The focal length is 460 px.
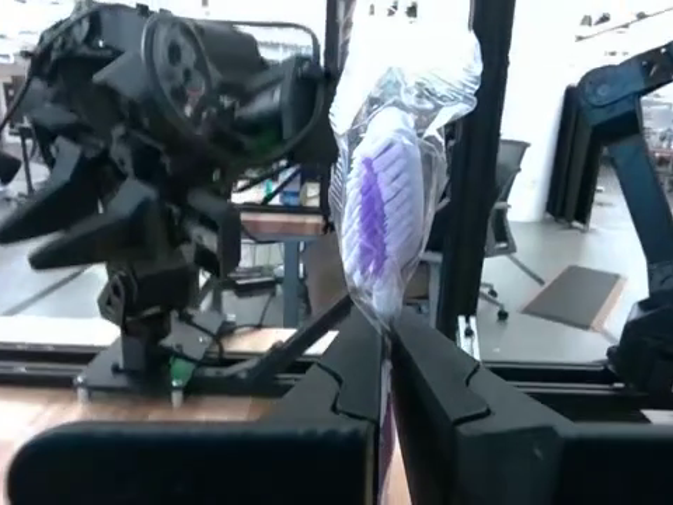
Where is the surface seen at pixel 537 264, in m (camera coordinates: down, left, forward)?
(0.106, -1.799, 4.024)

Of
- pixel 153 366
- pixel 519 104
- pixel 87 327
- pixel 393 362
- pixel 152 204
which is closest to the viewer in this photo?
pixel 393 362

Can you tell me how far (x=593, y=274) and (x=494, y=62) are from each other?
394.7 cm

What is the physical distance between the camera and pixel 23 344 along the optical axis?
0.609 metres

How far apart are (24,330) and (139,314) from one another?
27.0 cm

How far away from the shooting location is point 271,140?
0.326 metres

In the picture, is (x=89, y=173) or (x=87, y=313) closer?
(x=89, y=173)

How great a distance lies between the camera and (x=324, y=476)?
1.38 inches

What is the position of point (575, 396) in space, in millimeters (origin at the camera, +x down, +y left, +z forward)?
(171, -285, 533)

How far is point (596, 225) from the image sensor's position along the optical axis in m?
5.187

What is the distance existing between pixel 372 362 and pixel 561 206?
5674 mm

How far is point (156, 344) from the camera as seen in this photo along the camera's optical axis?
538 mm

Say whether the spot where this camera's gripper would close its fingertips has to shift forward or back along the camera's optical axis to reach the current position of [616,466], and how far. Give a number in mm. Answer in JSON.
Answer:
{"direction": "back", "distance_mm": 75}

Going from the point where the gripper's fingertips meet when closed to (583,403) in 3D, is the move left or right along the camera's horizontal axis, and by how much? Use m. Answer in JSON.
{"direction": "right", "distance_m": 0.284}

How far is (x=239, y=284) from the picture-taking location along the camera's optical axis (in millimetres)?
2660

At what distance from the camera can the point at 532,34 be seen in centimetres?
488.5

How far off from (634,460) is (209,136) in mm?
328

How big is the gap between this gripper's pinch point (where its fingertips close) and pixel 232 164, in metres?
0.261

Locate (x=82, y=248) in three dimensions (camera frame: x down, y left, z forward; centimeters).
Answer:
(-0.2, 15.9, 28.4)

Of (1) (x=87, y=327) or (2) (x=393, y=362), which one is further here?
(1) (x=87, y=327)

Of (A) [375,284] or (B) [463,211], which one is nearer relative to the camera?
(A) [375,284]

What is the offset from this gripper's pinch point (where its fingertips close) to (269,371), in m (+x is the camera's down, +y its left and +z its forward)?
(0.121, 0.090, 0.429)

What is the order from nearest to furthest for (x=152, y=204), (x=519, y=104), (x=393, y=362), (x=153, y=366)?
(x=393, y=362) < (x=152, y=204) < (x=153, y=366) < (x=519, y=104)

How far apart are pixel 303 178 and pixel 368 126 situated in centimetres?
169.2

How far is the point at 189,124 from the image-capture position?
311 mm

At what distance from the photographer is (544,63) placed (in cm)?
496.4

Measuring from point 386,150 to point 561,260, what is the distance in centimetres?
459.7
